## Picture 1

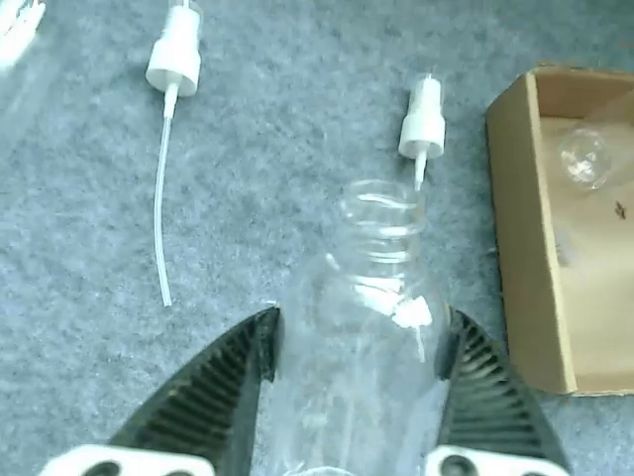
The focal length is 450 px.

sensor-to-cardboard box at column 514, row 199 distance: 0.225 meters
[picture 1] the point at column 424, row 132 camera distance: 0.224 meters
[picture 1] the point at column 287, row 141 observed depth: 0.231 meters
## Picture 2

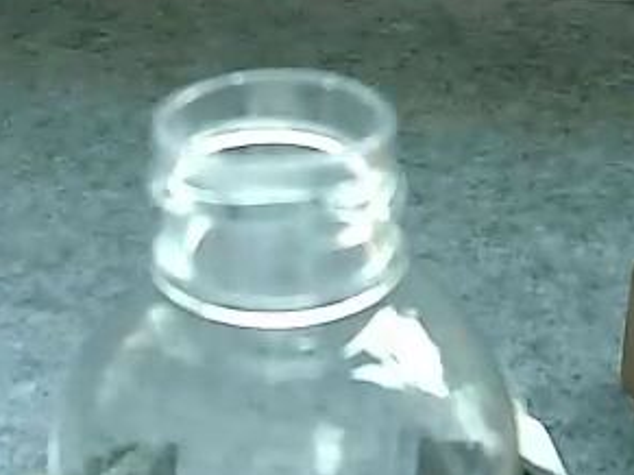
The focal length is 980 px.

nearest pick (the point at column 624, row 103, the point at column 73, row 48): The point at column 624, row 103
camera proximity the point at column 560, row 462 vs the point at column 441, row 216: The point at column 560, row 462
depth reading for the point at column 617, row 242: 0.293 meters
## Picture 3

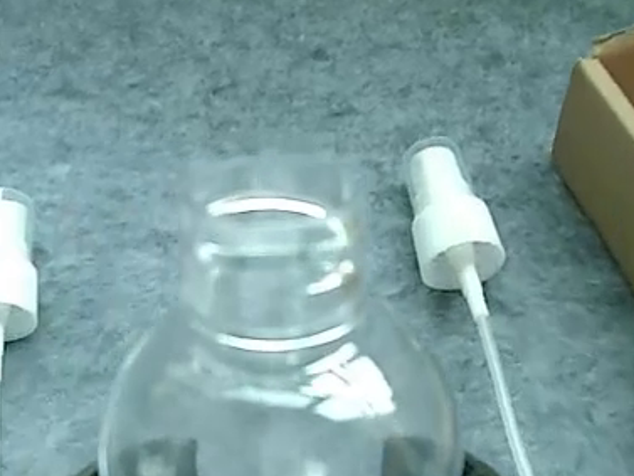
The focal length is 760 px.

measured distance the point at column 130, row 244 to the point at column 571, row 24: 0.169 meters
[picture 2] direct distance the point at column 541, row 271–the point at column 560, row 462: 0.069 meters
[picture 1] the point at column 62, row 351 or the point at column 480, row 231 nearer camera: The point at column 62, row 351
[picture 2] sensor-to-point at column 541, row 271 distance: 0.285 meters
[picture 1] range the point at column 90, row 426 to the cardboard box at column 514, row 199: 0.221 meters
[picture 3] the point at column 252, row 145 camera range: 0.249 meters
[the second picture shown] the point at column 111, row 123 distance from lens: 0.364 meters
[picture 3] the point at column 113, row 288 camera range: 0.222 meters
